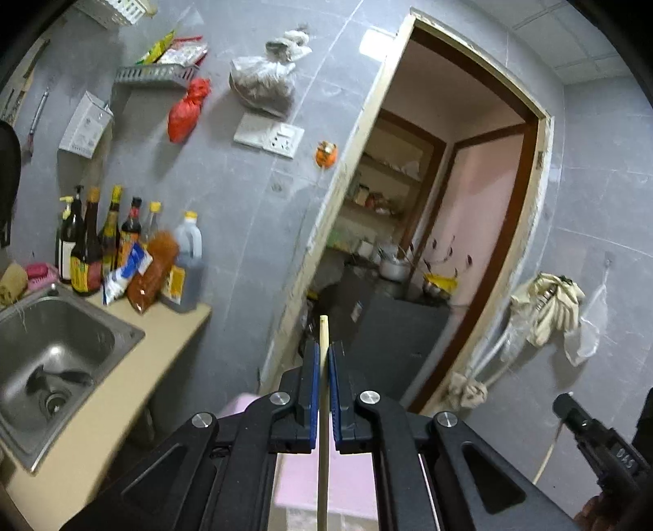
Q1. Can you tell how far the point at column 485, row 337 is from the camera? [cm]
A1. About 80.2 centimeters

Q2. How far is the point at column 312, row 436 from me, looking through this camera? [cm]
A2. About 6.8 centimeters

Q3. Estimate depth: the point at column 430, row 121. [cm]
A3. About 162.4 centimeters

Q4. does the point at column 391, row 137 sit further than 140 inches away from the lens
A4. Nope

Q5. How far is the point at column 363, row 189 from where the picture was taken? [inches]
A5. About 73.8 inches

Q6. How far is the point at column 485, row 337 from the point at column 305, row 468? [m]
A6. About 0.814 meters

